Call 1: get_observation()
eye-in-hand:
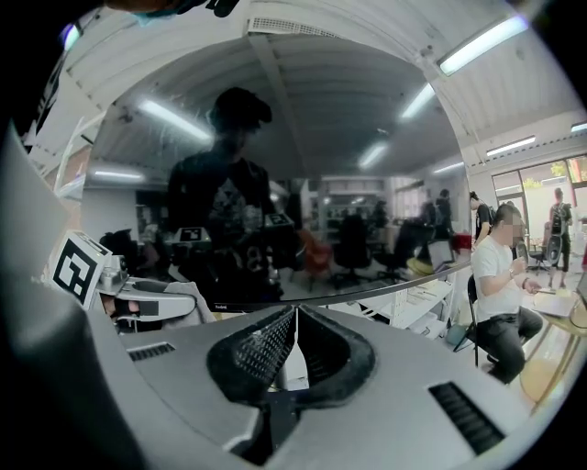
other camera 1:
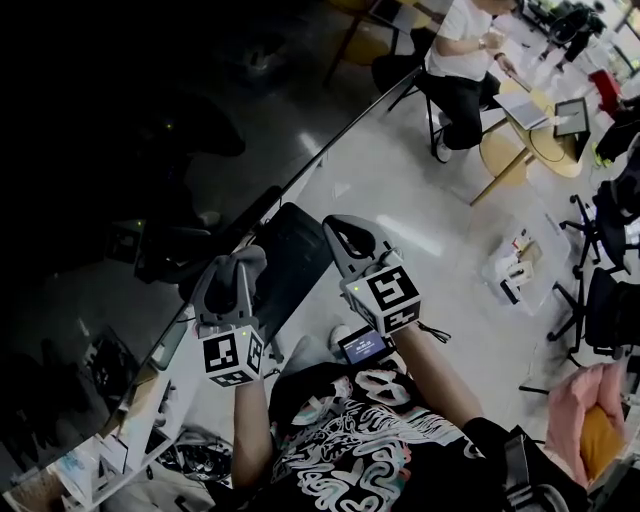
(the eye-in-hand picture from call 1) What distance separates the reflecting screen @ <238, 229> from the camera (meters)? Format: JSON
{"value_m": 0.218}

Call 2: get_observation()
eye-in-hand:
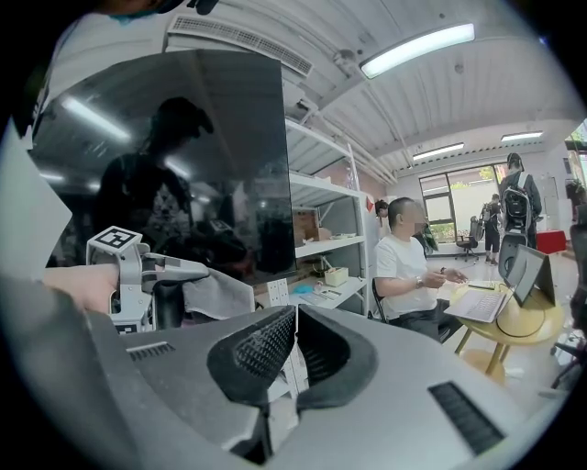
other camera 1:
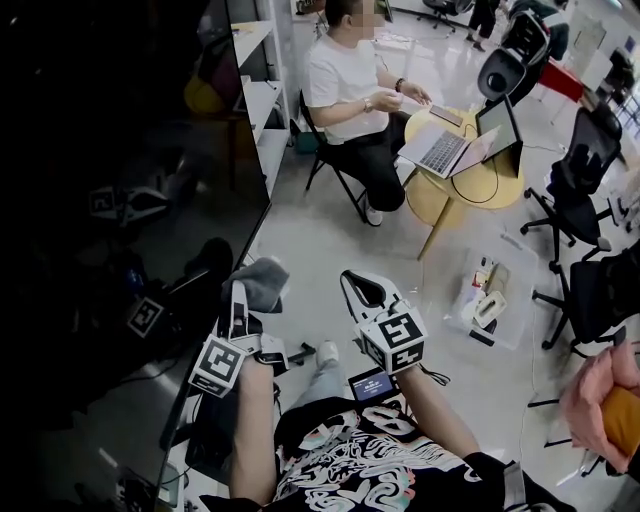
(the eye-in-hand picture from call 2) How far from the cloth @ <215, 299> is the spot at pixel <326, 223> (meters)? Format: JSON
{"value_m": 1.693}

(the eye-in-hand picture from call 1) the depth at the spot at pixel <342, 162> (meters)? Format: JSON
{"value_m": 0.220}

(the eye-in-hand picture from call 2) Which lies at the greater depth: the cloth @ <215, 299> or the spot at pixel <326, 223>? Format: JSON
{"value": "spot at pixel <326, 223>"}

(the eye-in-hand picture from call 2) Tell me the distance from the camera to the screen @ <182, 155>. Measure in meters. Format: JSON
{"value_m": 0.220}

